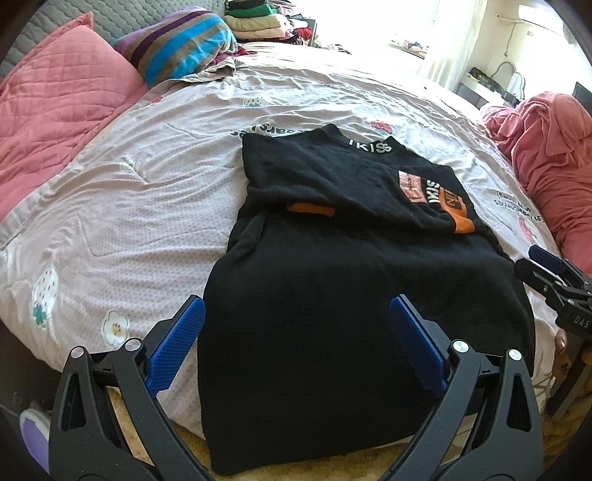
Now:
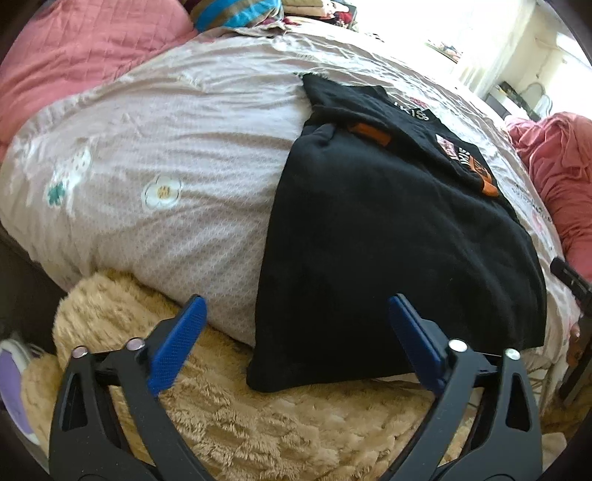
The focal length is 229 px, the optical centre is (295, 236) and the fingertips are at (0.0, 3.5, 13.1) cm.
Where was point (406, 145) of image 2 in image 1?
[352, 215]
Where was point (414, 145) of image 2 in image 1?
[362, 212]
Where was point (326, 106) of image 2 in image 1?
[258, 187]
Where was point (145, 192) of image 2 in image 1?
[103, 328]
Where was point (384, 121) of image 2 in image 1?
[325, 191]
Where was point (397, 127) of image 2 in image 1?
[341, 195]
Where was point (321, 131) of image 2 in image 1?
[247, 238]
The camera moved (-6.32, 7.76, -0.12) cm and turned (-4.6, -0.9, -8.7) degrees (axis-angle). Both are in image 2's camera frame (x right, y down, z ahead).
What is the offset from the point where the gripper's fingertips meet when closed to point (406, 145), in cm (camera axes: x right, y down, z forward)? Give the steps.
In image 1: (352, 215)
Lens distortion: too large to triangulate
Estimated depth ≈ 23.6 cm
Right of the camera ≈ 13.3 cm
Down from the camera ≈ -10.8 cm
Offset = (right, down, depth) - fingertips = (13.3, -10.8, 23.6) - (0.0, 3.5, 13.1) = (13.3, -14.3, 10.5) cm
Between the fingers? no
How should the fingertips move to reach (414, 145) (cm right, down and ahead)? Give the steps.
In image 1: (362, 212)
Lens distortion: too large to triangulate
Estimated depth ≈ 23.4 cm
Right of the camera ≈ 14.4 cm
Down from the camera ≈ -11.0 cm
Offset = (right, down, depth) - fingertips = (14.4, -11.0, 23.4) - (0.0, 3.5, 13.1) = (14.4, -14.5, 10.3) cm
Between the fingers? no
